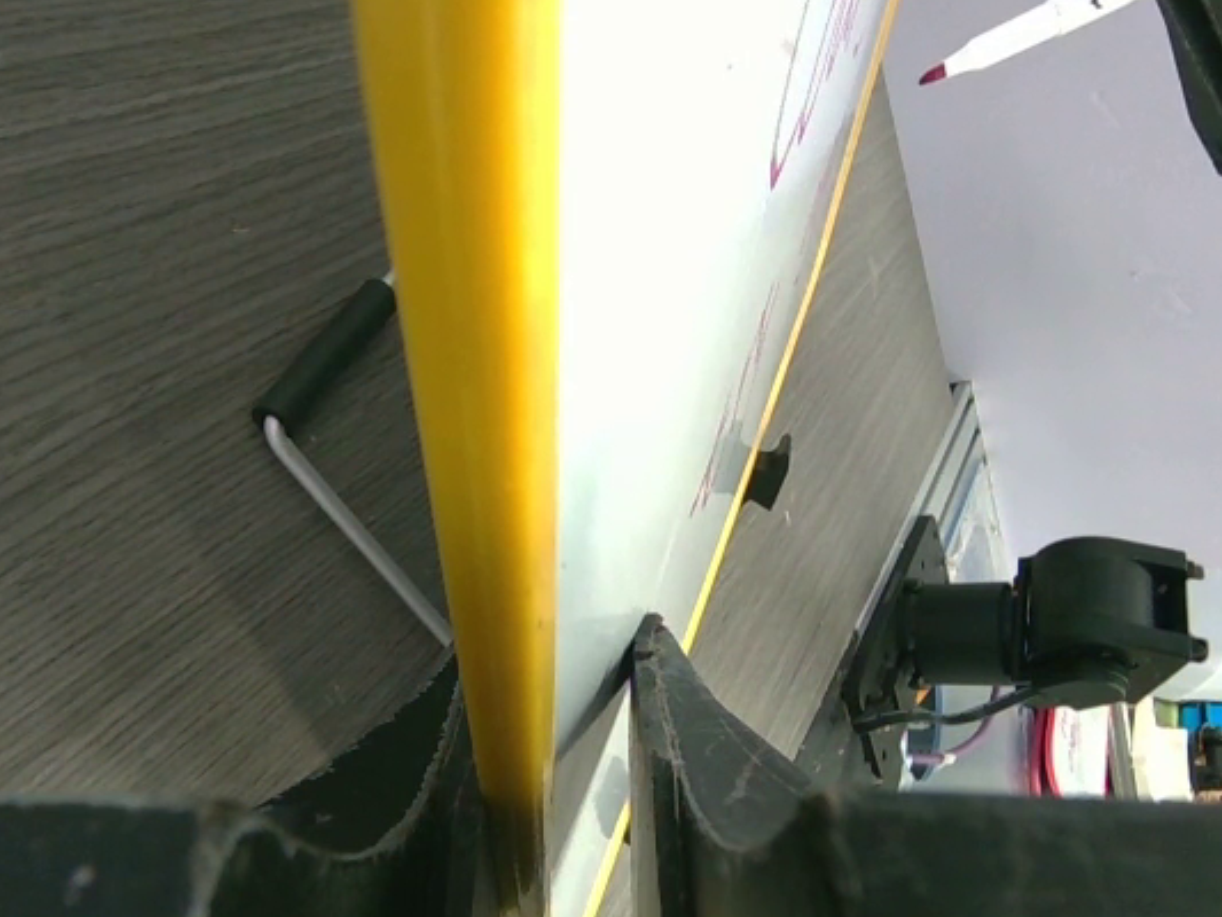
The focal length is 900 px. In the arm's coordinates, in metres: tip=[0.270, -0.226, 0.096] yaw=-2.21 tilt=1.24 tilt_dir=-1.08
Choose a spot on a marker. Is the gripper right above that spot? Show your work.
Marker: at (1028, 26)
Where the gripper would land: (262, 652)
Offset right in the image: about 0.119 m
Offset up in the image: about 0.161 m
Image right, in the arm's axes = (cos(yaw), sin(yaw)) = (cos(-2.21), sin(-2.21)) = (-0.597, -0.803)
Image up, in the arm's axes = (-sin(yaw), cos(yaw)) = (0.803, -0.597)
Move = offset right * image right + offset up * image up = 0.119 * (-0.597, -0.803) + 0.161 * (0.803, -0.597) = (0.058, -0.192) m
Target = tip + move = (0.270, -0.226) + (0.058, -0.192) = (0.328, -0.418) m
Distance to move = sqrt(0.058^2 + (-0.192)^2) = 0.201 m
Lined up (within 0.02 m)? 0.201 >= 0.02, so no
